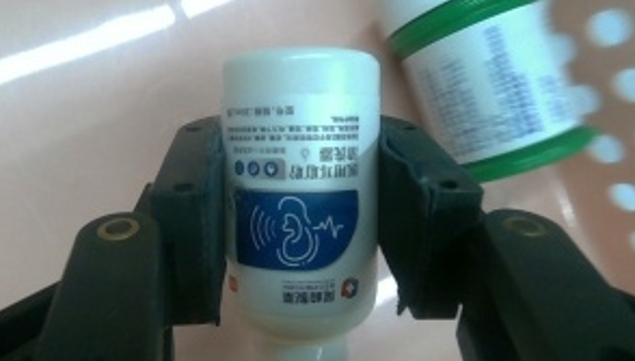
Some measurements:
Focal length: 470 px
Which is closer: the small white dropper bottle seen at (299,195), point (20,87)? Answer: the small white dropper bottle seen at (299,195)
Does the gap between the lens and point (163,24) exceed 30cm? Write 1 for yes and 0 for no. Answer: 0
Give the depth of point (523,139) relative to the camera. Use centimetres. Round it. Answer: approx. 11cm
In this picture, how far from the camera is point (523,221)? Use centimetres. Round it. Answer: approx. 8cm
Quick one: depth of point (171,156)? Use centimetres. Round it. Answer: approx. 9cm
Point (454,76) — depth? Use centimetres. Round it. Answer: approx. 12cm
